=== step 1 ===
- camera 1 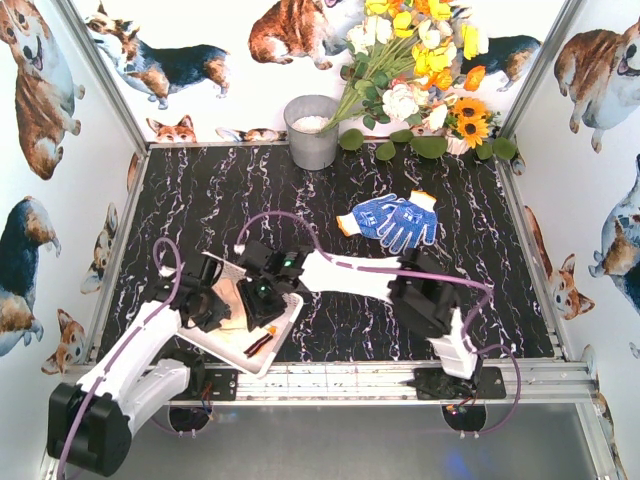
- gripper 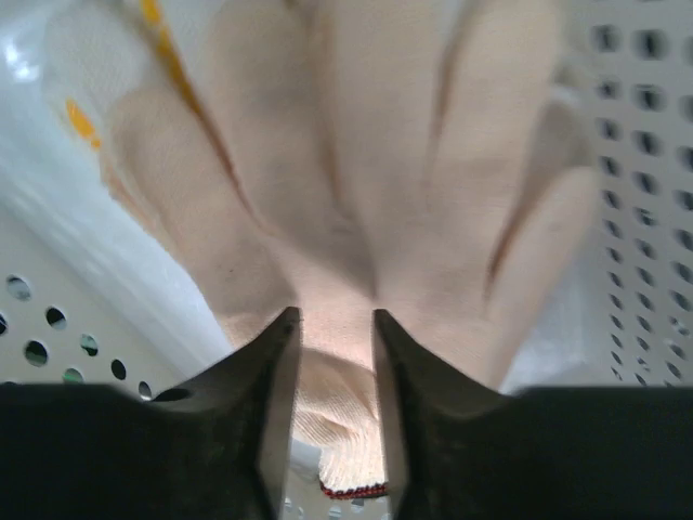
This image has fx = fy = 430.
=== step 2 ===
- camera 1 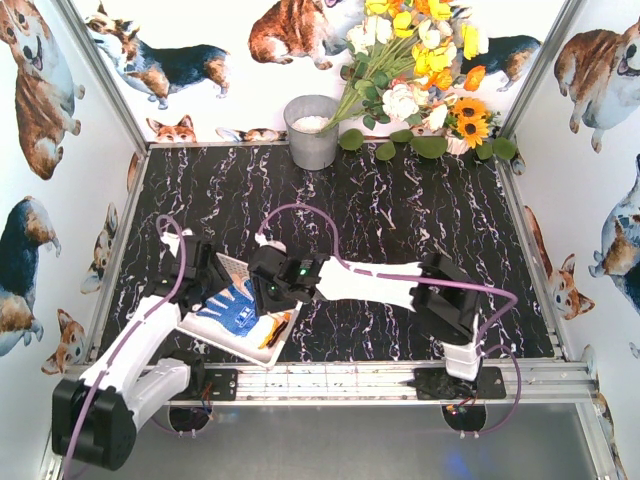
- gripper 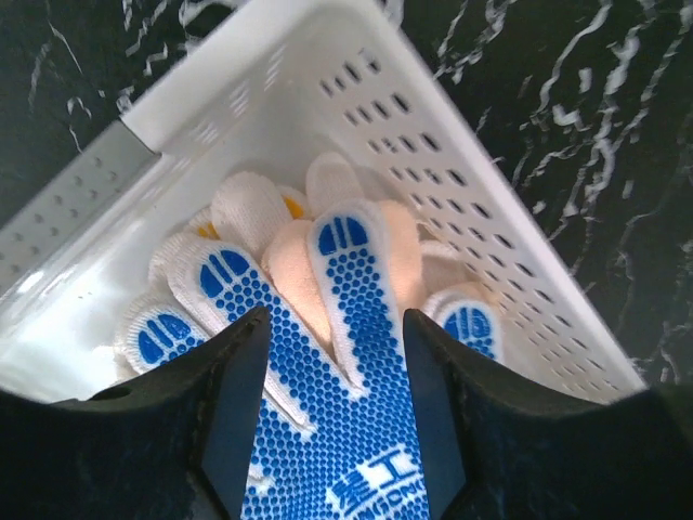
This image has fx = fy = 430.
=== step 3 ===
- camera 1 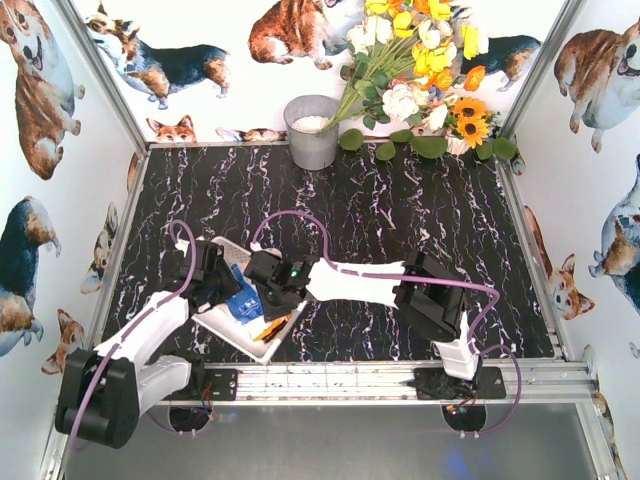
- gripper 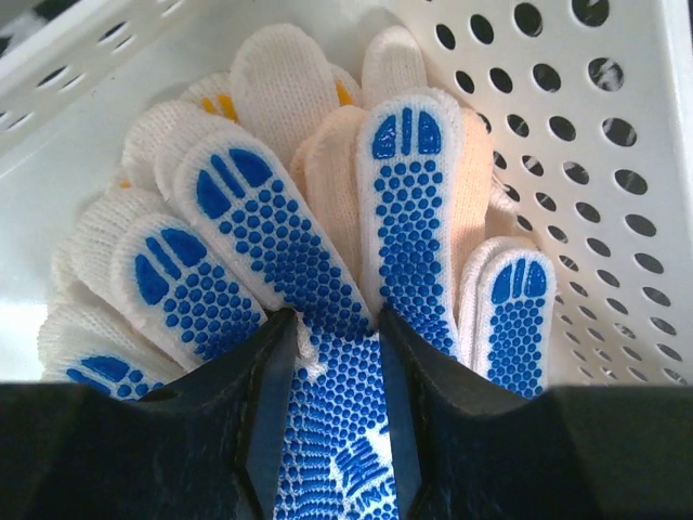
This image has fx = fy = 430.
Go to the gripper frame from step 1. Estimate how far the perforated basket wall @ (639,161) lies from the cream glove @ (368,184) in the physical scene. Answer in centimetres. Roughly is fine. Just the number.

9

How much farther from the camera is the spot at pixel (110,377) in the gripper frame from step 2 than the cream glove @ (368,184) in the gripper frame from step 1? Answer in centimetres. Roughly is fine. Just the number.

6

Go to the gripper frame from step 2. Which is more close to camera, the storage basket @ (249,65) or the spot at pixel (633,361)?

storage basket @ (249,65)

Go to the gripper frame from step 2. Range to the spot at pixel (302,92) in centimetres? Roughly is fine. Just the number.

18

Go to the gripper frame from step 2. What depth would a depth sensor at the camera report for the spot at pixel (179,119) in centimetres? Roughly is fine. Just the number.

10

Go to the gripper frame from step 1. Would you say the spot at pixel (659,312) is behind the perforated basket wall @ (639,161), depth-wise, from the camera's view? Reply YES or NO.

YES.

